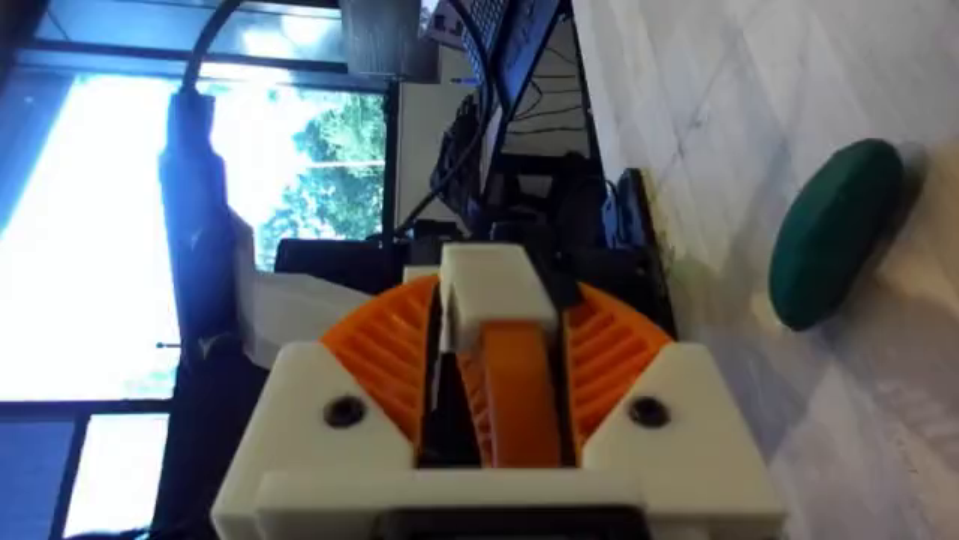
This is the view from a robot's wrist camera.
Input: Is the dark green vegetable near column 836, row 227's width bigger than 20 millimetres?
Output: Yes.
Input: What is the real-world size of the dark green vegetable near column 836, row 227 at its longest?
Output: Approximately 82 millimetres.
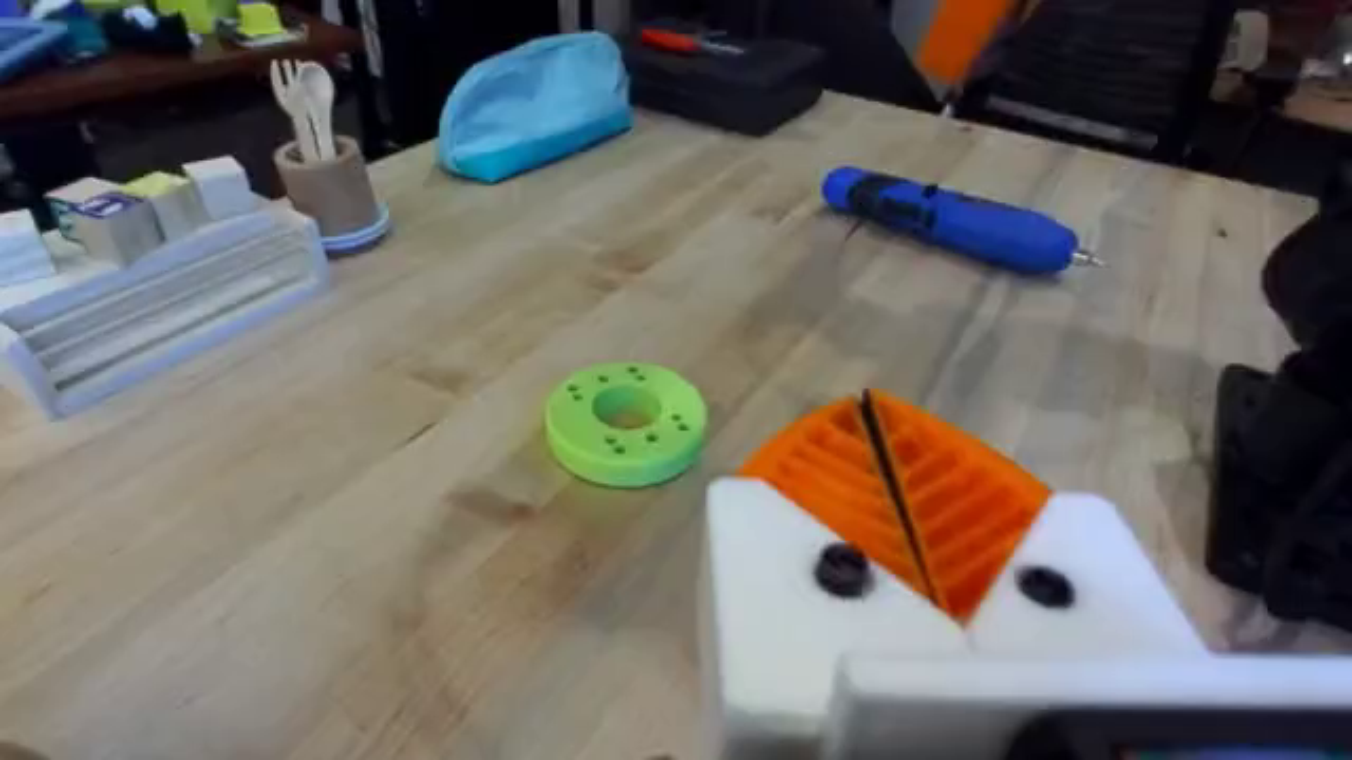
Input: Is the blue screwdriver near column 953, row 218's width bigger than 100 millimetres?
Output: No.
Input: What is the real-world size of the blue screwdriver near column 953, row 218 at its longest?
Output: Approximately 230 millimetres.
